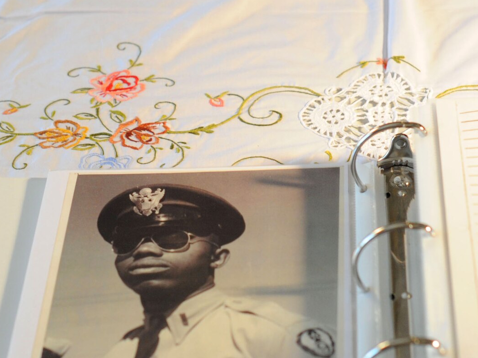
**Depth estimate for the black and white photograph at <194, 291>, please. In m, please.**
0.606 m.

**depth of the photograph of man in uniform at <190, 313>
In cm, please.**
59.5 cm.

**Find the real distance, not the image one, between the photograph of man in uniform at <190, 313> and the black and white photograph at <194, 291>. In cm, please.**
1.8 cm.

